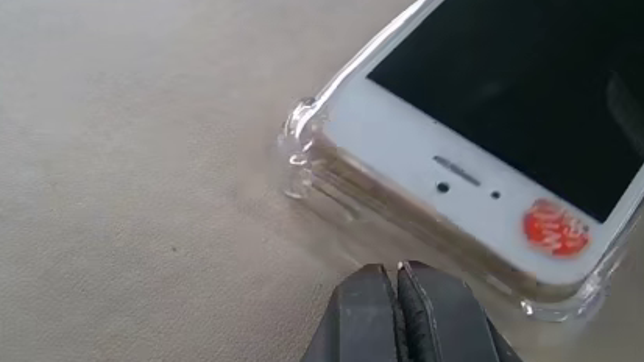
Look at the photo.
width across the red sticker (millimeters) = 11
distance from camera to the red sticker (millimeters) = 103
